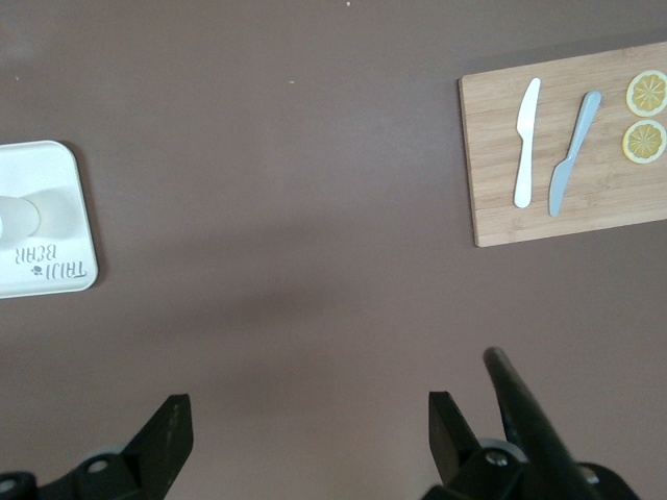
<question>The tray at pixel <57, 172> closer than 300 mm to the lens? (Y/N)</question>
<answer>N.</answer>
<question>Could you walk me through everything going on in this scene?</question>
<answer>A plain brownish surface is seen from above, with a white tray at the left edge holding a white round object and a light wooden board at the upper right. Two knives, one white and one pale blue-grey, lie on the board beside two lemon slices. Dark gripper parts reach in from the bottom of the picture.</answer>
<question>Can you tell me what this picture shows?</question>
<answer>It shows a robot gripper's view of a brownish surface with a white tray on one side and a wooden board with knives and lemon slices on the other.</answer>
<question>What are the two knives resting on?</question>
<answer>The two knives are resting on the wooden board.</answer>
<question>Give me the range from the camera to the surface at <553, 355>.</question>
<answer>622 mm.</answer>
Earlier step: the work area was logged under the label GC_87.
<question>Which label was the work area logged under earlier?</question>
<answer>The work area was logged under the label GC_87.</answer>
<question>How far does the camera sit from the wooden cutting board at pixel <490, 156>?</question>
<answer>560 mm.</answer>
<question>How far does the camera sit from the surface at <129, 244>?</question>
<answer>597 mm.</answer>
